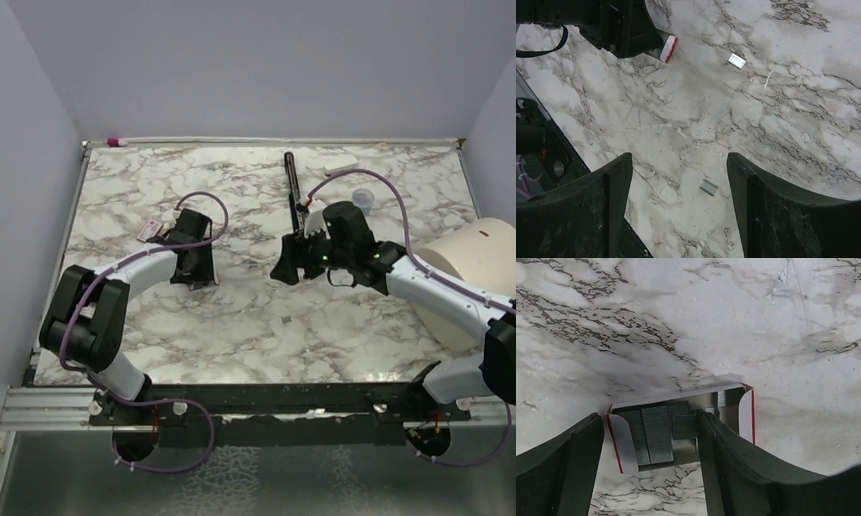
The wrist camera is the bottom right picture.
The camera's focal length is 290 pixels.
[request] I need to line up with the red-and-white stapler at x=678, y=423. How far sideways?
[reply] right by 15 millimetres
